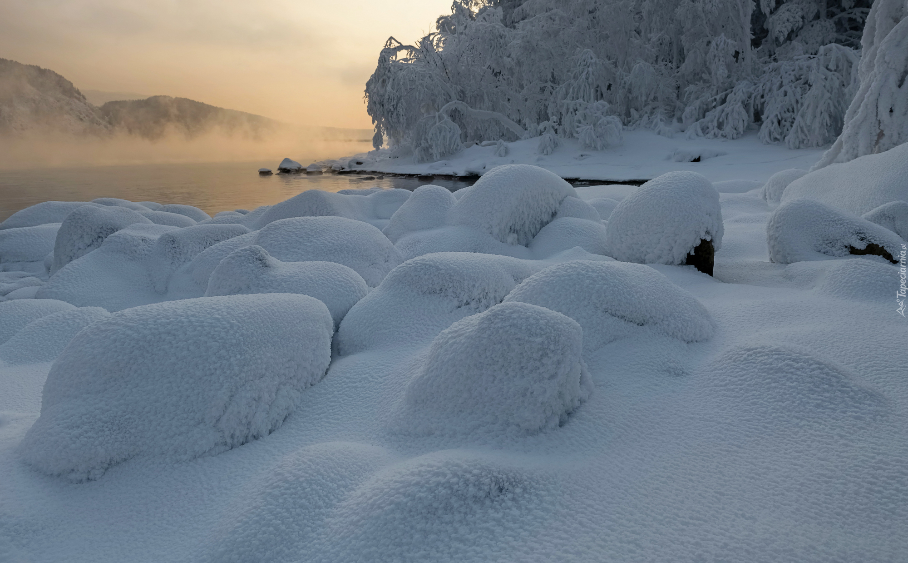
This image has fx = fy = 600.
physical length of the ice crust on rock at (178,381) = 1.1 meters
